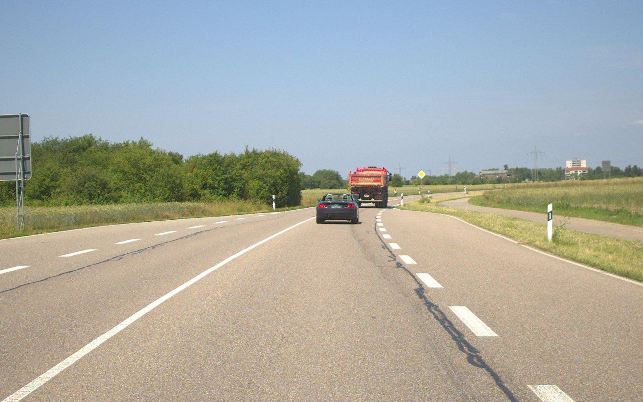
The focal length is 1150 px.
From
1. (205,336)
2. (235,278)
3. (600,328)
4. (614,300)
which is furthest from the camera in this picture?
(235,278)

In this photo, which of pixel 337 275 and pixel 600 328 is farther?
pixel 337 275

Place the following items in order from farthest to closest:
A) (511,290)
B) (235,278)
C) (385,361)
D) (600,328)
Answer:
1. (235,278)
2. (511,290)
3. (600,328)
4. (385,361)

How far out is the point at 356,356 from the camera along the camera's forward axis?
1056cm

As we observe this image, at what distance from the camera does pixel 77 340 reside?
37.5 ft

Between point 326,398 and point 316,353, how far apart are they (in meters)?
2.30

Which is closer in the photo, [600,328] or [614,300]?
[600,328]

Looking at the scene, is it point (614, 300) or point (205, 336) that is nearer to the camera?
point (205, 336)

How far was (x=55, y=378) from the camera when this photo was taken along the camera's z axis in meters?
9.10

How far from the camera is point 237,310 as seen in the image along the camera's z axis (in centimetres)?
1431

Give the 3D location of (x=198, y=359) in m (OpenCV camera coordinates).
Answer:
(-1.07, 1.43, 10.18)

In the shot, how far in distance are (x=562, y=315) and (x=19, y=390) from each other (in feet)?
25.3

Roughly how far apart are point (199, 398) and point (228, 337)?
343cm

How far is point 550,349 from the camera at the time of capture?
11122 mm

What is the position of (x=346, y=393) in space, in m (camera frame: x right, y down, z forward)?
(0.21, 1.46, 8.56)

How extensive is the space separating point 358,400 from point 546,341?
3.96m

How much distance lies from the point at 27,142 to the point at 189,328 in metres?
30.0

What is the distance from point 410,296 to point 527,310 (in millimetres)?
2132

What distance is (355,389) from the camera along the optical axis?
8658mm

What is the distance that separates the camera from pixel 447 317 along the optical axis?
13.8 m

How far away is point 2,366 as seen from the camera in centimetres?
978

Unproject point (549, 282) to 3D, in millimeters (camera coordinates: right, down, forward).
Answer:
(3870, 1438, 19307)

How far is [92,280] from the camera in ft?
61.8
